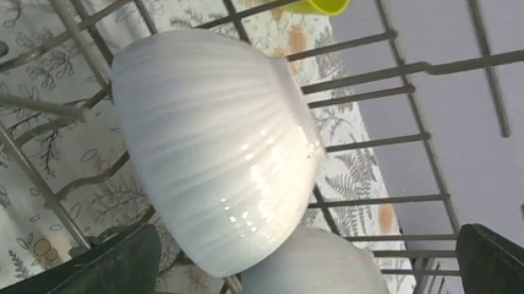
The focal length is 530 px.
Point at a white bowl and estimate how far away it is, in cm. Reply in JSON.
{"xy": [227, 154], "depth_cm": 20.1}
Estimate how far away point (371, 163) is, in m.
0.596
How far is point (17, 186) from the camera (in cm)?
25.1
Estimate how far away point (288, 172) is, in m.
0.222
